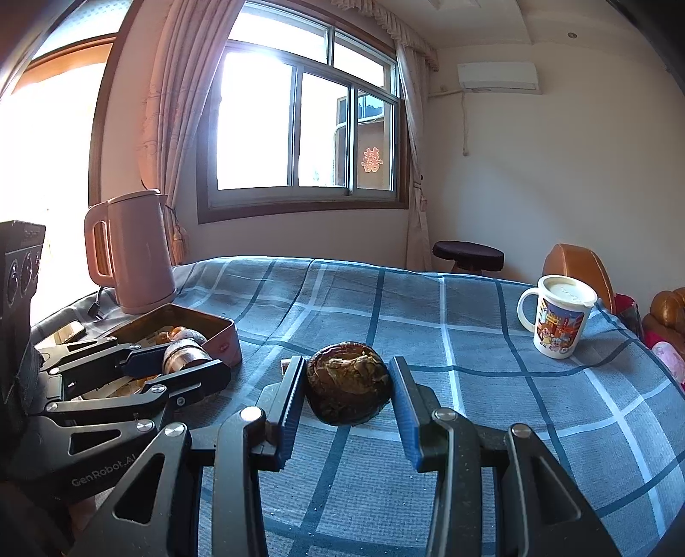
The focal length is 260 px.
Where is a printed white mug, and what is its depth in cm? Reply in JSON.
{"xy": [567, 300], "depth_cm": 24.6}
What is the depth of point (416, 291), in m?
0.415
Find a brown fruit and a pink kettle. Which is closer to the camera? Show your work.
Brown fruit: pixel (348, 379), depth ≈ 10.3 cm
Pink kettle: pixel (141, 277), depth ≈ 38.7 cm
Compare the depths: 10.3 < 38.7
Closer to the camera: brown fruit
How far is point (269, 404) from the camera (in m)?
0.085
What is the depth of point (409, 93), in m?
1.755
